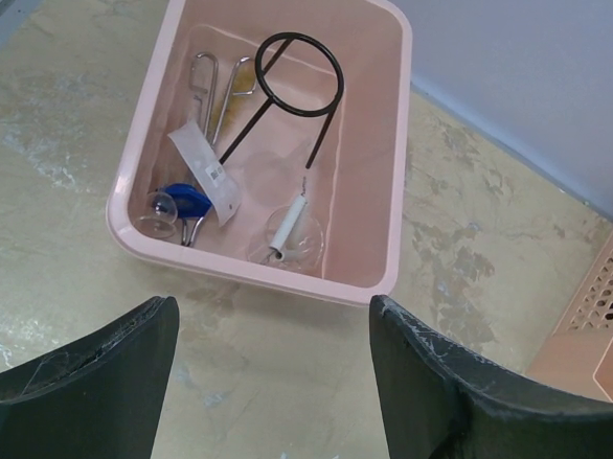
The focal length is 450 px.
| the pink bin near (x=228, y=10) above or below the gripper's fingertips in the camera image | above |
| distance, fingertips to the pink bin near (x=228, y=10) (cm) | 38.5 |
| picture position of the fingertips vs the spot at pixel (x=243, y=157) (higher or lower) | lower |
